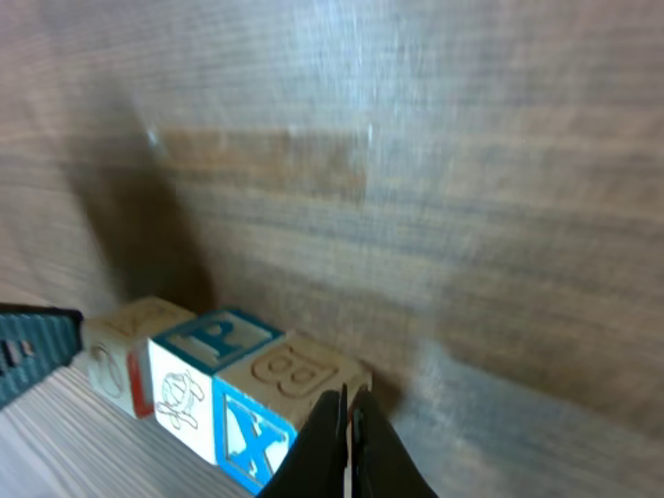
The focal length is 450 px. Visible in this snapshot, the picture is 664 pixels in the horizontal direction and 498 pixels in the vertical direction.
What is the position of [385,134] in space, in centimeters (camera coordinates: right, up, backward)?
(1.2, 2.6, -10.0)

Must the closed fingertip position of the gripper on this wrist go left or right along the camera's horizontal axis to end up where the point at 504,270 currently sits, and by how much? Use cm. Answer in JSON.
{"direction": "right", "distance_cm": 3.2}

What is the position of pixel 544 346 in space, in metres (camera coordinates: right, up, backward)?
(0.043, -0.020, -0.089)

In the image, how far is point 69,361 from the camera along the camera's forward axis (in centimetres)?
16.4

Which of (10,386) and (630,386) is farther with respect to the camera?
(10,386)

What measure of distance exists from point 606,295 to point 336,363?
6.8 centimetres

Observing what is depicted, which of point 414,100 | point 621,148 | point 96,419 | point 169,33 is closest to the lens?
point 621,148

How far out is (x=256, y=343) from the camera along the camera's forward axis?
0.129 m

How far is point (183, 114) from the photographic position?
14.3 cm

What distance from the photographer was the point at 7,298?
0.304m

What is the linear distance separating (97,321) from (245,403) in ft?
0.268

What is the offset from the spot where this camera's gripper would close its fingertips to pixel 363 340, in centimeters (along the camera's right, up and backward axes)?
(0.5, 1.0, -2.4)

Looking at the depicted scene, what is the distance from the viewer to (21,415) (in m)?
0.359

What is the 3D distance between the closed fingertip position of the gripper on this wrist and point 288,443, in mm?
17

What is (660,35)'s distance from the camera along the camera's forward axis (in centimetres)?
6.6

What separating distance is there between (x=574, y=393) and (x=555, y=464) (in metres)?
0.018

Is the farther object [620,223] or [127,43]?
[127,43]

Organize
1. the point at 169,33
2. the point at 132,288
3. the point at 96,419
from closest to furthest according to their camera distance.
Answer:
the point at 169,33 < the point at 132,288 < the point at 96,419

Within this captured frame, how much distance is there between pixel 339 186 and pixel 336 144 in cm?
1.0

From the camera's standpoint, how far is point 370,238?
0.110m

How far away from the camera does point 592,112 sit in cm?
7.4

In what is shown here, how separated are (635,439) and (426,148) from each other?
70 mm

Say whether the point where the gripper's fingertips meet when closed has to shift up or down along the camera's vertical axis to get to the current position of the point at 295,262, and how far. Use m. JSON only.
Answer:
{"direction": "up", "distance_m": 0.031}

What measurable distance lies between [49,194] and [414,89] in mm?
202

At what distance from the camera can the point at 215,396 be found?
0.376 feet

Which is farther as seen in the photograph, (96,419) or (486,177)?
(96,419)

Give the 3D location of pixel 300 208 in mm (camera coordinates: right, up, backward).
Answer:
(-8, 11, -121)
